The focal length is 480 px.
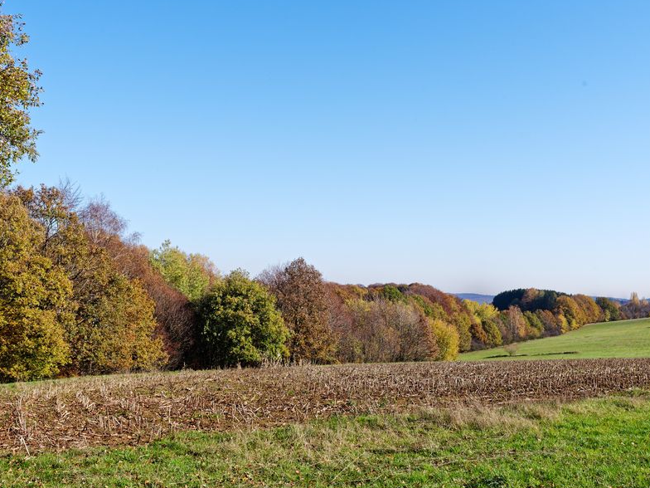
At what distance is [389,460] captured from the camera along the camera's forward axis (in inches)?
524

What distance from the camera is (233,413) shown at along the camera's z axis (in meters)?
19.8

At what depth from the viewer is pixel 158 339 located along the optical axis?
49.0 meters

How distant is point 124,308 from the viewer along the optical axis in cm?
4361

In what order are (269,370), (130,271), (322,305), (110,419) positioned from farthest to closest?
(322,305) → (130,271) → (269,370) → (110,419)

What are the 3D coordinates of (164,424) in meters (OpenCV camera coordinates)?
(-5.91, 6.70, 18.14)

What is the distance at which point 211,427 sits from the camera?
60.0 ft

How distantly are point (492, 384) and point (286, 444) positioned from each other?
16330mm

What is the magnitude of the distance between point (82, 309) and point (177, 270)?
30.4m

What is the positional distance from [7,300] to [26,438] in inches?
935

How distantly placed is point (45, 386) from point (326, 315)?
3957 cm

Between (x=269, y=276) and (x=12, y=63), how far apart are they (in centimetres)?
5474

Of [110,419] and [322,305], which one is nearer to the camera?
[110,419]

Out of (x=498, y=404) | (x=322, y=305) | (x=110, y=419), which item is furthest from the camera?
(x=322, y=305)

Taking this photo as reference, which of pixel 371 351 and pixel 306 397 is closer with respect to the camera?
pixel 306 397

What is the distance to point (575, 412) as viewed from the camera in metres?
18.5

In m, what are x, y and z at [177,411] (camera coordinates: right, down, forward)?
(-6.05, 6.89, 20.12)

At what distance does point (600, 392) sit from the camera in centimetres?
2434

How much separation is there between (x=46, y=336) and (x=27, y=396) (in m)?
17.0

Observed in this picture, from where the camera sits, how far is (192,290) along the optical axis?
71.0 m

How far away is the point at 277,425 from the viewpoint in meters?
18.6

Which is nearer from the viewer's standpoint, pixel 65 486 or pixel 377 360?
pixel 65 486

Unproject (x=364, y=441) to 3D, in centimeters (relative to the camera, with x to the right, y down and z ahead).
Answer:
(132, 653, 1570)
